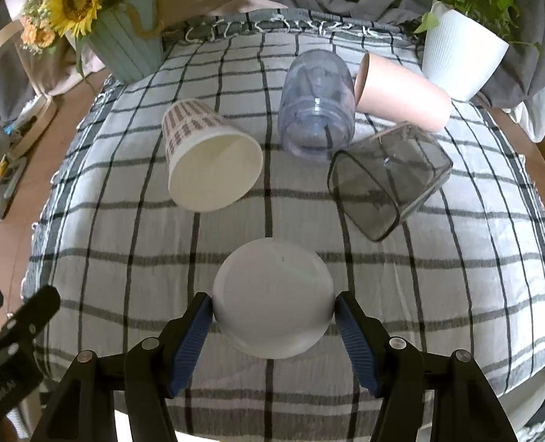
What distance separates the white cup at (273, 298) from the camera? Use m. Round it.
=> About 0.10m.
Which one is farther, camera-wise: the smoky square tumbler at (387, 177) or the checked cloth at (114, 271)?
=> The checked cloth.
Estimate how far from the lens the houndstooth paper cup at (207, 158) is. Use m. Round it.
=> About 0.15m.
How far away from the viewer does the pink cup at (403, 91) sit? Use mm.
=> About 191mm.
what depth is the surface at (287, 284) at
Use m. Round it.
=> About 0.10m.
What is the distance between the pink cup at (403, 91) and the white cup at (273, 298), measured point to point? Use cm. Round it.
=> About 23cm.
